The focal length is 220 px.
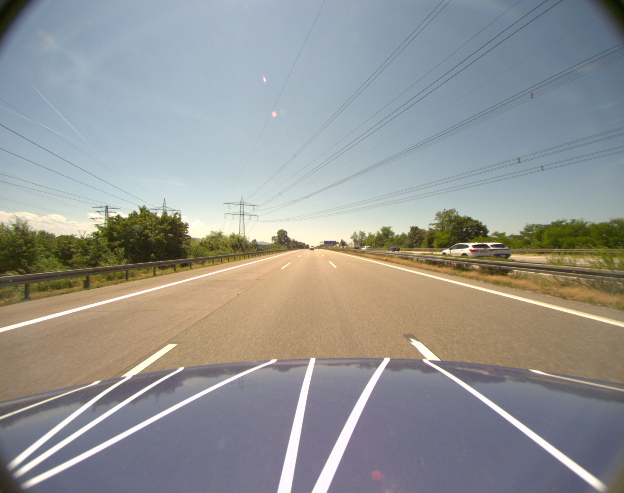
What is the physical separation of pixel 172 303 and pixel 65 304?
3.67 metres

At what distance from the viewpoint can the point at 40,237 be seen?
36.4 feet

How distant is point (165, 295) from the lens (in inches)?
311

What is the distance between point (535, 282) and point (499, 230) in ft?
125

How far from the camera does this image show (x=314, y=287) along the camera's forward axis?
8748 millimetres

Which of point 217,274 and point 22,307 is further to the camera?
point 217,274

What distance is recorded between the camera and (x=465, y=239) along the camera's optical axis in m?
48.3

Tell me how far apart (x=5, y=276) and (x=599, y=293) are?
73.7 ft

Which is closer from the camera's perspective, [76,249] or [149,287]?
[149,287]

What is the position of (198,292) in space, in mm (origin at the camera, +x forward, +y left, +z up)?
(8306, 4348, -1648)

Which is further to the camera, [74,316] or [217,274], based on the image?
[217,274]

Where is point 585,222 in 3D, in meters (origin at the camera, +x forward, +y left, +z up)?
(24.53, -30.51, 2.97)

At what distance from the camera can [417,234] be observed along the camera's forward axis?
65.0 meters

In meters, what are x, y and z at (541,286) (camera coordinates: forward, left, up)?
(7.63, -7.96, -1.31)

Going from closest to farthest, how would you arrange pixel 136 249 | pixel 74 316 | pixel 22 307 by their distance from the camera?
pixel 74 316
pixel 22 307
pixel 136 249

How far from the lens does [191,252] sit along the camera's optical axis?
24.3 metres

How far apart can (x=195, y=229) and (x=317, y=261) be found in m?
14.2

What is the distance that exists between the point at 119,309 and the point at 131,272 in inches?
259

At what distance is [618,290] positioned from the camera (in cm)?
584

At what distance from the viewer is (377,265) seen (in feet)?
55.5

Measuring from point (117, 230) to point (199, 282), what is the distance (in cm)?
1301

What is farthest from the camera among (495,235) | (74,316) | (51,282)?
(495,235)

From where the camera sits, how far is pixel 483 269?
33.1ft
